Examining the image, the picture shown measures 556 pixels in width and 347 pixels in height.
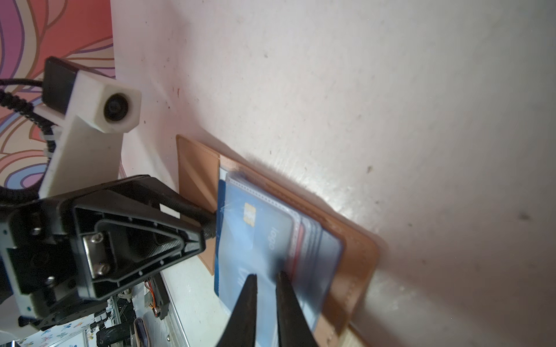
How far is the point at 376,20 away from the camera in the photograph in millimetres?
60

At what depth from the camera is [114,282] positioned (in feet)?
0.467

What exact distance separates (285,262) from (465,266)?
0.220 feet

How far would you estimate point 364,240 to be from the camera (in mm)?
75

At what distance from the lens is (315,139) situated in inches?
3.22

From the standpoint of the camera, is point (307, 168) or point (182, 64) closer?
point (307, 168)

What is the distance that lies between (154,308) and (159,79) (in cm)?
36.1

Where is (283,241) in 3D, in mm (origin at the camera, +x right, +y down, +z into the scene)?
(8, 32, 98)

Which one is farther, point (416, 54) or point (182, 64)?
point (182, 64)

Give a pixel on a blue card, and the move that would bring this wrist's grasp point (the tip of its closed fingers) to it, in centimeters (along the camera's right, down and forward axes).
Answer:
(258,237), offset (-0.4, -1.7, 1.4)

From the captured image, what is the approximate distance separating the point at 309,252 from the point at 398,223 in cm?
3.9

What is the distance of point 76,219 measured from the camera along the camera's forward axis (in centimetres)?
12.8

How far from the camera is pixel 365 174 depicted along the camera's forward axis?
0.071 meters

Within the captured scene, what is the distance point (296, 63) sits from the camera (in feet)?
0.266

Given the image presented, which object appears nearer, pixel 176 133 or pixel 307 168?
pixel 307 168

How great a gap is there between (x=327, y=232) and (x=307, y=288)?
31mm

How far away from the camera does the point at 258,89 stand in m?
0.099

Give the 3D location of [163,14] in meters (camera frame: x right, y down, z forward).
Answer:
(-0.092, -0.133, 0.173)
